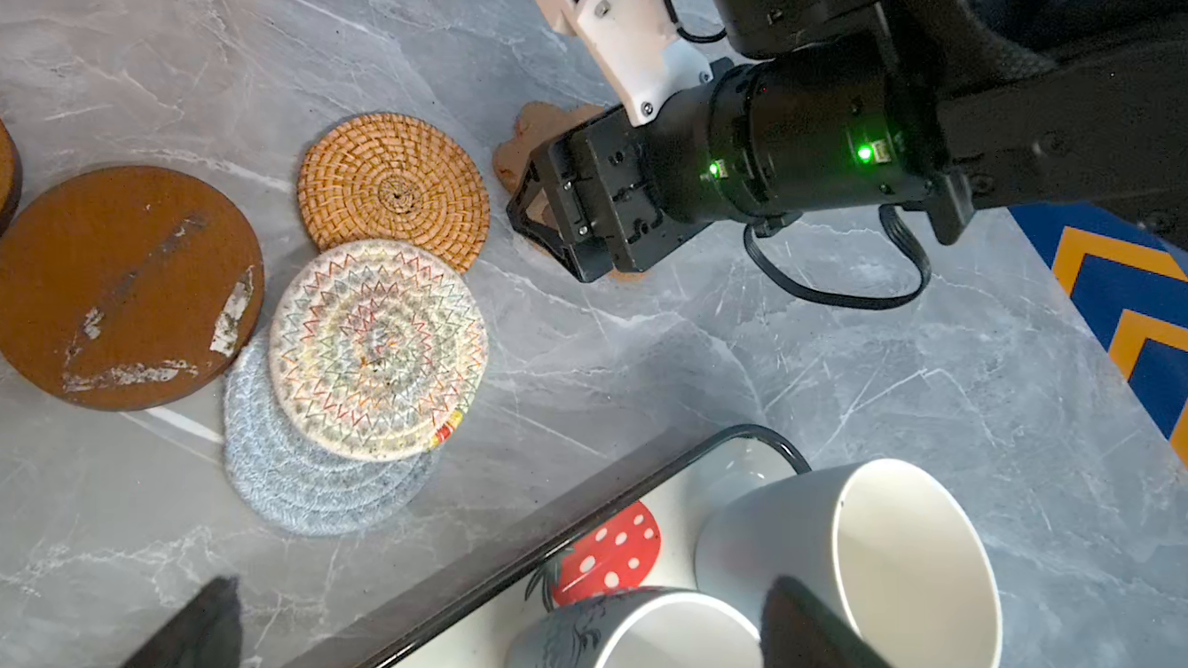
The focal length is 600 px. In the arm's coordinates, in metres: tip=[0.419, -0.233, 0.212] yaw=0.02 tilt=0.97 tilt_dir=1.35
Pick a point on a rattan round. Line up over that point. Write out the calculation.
Rattan round: pixel (392, 190)
Where the gripper would land: (354, 604)
Gap right in the image ≈ 0.001 m
Gap up in the image ≈ 0.195 m
Image right, in the arm's axes = (cos(yaw), sin(yaw)) = (cos(0.02), sin(0.02)) = (1.000, 0.020)
Image up, in the arm's axes = (-sin(yaw), cos(yaw)) = (-0.020, 1.000)
Move = gap right * image right + gap up * image up = 0.001 * (1.000, 0.020) + 0.195 * (-0.020, 1.000) = (-0.003, 0.195) m
New position = tip + move = (0.419, -0.233) + (-0.003, 0.195) = (0.416, -0.038) m
Distance to move = sqrt((-0.003)^2 + 0.195^2) = 0.195 m
Lined up already (within 0.02 m)? 0.195 >= 0.02, so no
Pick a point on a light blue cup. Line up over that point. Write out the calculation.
Light blue cup: pixel (873, 573)
Where the gripper would land: (354, 604)
Gap right in the image ≈ 0.228 m
Gap up in the image ≈ 0.008 m
Image right, in the arm's axes = (cos(yaw), sin(yaw)) = (cos(0.02), sin(0.02)) = (1.000, 0.020)
Image up, in the arm's axes = (-sin(yaw), cos(yaw)) = (-0.020, 1.000)
Move = gap right * image right + gap up * image up = 0.228 * (1.000, 0.020) + 0.008 * (-0.020, 1.000) = (0.228, 0.013) m
New position = tip + move = (0.419, -0.233) + (0.228, 0.013) = (0.647, -0.220) m
Distance to move = sqrt(0.228^2 + 0.013^2) = 0.228 m
Lined up already (within 0.02 m)? 0.228 >= 0.02, so no
